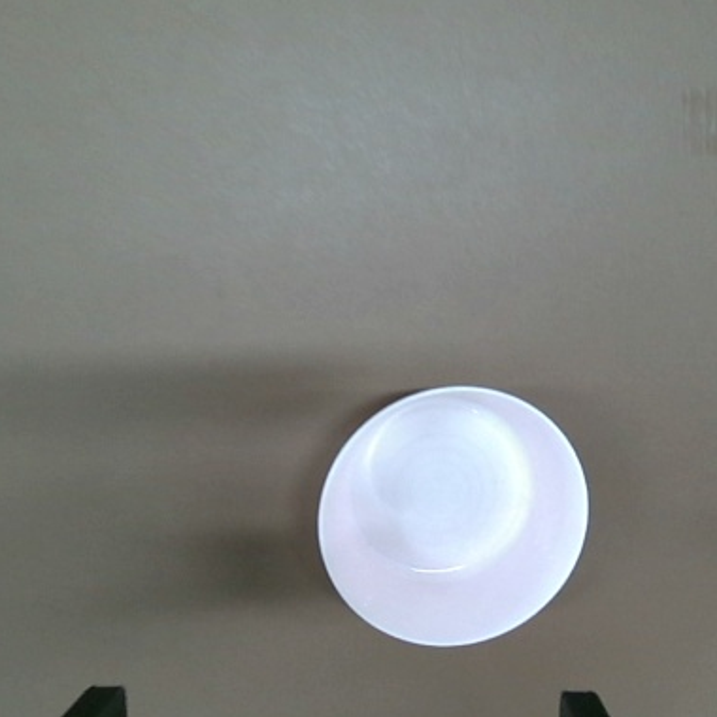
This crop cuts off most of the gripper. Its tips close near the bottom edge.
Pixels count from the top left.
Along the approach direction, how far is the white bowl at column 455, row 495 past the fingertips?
about 8.0 in
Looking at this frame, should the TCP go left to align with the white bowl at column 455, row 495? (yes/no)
no
